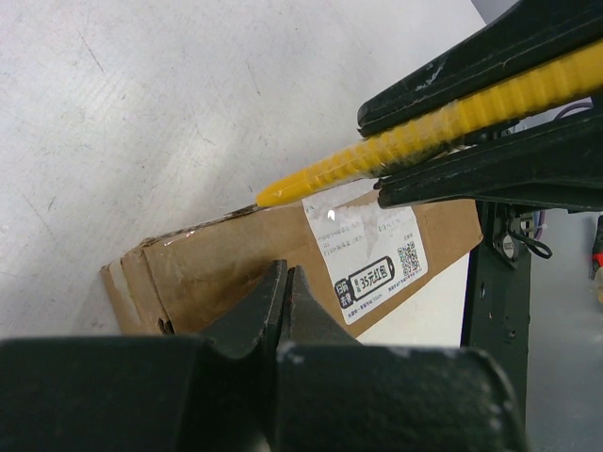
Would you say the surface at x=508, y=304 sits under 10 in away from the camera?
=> No
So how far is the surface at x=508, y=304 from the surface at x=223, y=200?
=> 15.2 in
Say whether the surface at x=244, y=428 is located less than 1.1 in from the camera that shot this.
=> No
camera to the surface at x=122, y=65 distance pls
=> 7.8 in
